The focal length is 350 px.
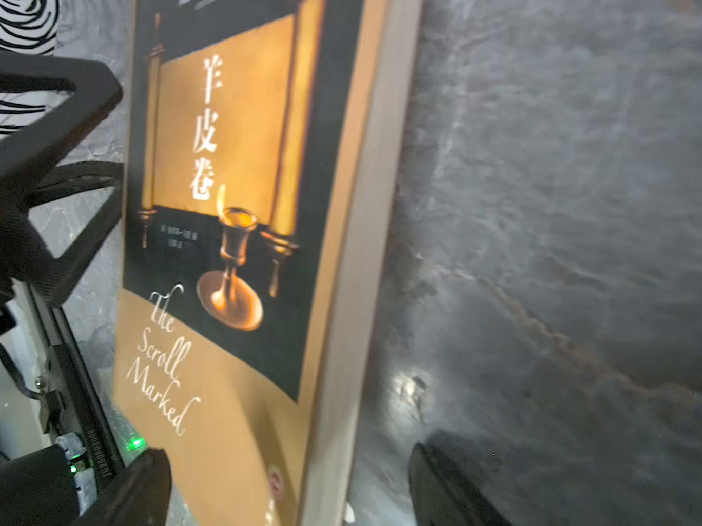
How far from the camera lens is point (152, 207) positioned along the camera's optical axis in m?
0.14

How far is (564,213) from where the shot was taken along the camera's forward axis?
3.28 inches

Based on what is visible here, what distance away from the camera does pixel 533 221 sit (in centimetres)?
8.6

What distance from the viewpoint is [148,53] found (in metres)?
0.14

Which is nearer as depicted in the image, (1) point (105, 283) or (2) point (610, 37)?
(2) point (610, 37)

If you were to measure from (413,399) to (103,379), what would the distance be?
219 millimetres

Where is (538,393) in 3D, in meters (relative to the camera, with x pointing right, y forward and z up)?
(0.041, 0.086, -0.028)

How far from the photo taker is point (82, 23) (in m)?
0.21

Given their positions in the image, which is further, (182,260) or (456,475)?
(182,260)

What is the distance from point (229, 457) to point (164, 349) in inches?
2.06

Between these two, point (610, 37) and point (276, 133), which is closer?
point (610, 37)

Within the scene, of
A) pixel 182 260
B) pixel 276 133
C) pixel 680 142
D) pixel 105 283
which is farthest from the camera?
pixel 105 283

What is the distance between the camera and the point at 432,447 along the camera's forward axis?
9.8cm

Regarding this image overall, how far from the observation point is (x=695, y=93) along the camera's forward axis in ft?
0.24

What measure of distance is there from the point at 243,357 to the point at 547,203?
0.09 metres

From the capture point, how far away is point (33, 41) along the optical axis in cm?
27.9

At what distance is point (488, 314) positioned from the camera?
91mm

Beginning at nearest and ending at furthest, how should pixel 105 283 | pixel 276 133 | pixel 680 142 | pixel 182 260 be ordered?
pixel 680 142, pixel 276 133, pixel 182 260, pixel 105 283

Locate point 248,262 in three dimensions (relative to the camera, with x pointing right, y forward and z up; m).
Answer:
(-0.034, 0.107, 0.000)

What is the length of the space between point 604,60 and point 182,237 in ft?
0.42

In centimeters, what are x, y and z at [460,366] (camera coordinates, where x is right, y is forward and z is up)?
(2.7, 9.4, -2.5)

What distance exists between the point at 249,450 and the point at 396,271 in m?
0.07
